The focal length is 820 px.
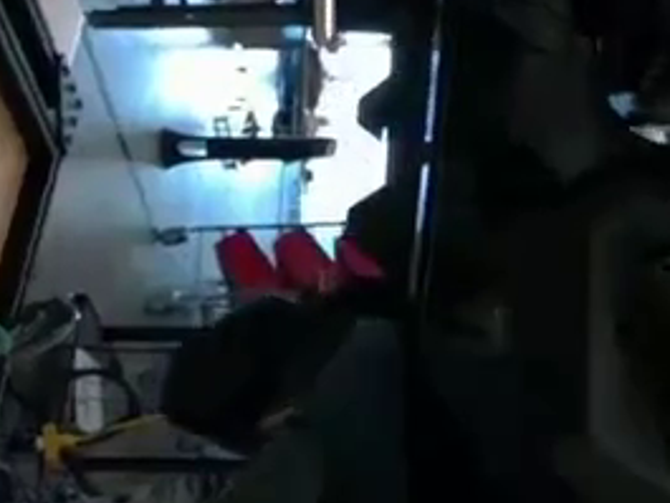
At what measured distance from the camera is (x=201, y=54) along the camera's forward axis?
3840mm

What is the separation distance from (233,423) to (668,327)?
110mm

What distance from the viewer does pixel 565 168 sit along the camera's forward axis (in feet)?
0.576

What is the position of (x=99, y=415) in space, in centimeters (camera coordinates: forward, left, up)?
(268.7, 76.3, -53.1)

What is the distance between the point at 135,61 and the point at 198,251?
1096mm

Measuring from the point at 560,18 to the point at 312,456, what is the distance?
0.179 metres

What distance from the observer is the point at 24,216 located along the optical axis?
63.1cm

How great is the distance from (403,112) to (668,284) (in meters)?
0.087

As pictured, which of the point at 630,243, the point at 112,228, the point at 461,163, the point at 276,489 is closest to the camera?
the point at 276,489

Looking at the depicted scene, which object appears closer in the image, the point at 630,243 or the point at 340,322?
the point at 630,243

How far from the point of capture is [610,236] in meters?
0.150

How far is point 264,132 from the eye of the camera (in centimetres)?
402.8

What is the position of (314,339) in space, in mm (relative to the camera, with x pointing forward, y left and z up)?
(210, 5, -22)

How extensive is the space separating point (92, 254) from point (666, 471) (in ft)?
10.616

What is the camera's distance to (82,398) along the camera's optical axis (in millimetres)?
2670

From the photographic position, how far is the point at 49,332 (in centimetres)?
61.8

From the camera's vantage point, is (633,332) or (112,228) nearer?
(633,332)

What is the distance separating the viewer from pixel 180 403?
225 mm

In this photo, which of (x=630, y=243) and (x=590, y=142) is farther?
(x=590, y=142)

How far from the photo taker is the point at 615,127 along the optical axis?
0.196 metres

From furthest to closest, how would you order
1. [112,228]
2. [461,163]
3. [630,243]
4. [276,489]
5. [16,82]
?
[112,228], [16,82], [461,163], [630,243], [276,489]

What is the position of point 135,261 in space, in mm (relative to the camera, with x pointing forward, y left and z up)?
(3789, 921, -44)
